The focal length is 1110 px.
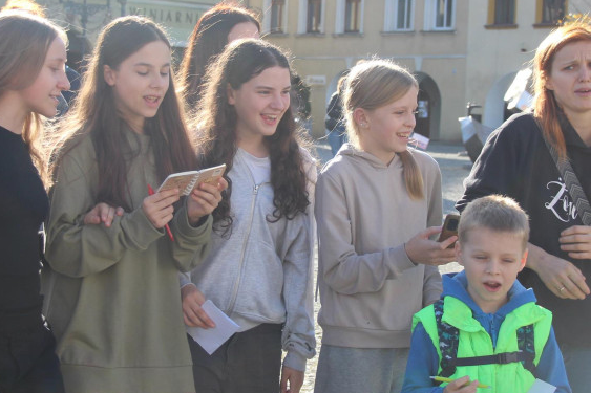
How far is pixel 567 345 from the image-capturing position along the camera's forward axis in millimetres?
3547

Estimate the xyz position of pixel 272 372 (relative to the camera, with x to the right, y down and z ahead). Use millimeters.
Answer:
(-74, 563, 3556)

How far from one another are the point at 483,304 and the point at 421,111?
120ft

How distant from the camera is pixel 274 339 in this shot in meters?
3.58

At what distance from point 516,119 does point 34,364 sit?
5.58 feet

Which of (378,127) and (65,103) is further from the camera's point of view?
(65,103)

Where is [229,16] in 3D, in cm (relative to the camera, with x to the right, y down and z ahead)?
(-25, -68, 415)

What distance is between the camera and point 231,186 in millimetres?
3565

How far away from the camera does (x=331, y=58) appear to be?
41.9 m

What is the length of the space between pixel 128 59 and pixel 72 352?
2.94 ft

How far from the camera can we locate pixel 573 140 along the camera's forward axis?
11.7 ft

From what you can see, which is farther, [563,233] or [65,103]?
[65,103]

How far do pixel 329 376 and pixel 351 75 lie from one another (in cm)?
99

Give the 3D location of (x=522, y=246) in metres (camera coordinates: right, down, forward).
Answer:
(0.64, 0.14, 3.13)

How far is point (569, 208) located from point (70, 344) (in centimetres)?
159

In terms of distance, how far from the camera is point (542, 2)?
1440 inches

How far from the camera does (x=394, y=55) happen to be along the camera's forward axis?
39.3m

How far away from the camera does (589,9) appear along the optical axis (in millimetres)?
34295

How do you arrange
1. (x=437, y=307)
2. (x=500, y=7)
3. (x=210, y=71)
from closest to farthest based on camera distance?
(x=437, y=307) < (x=210, y=71) < (x=500, y=7)

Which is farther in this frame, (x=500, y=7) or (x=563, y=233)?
(x=500, y=7)

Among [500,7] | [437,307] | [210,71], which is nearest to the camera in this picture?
[437,307]

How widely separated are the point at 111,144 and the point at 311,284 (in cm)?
84

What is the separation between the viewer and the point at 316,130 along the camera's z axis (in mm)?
43791
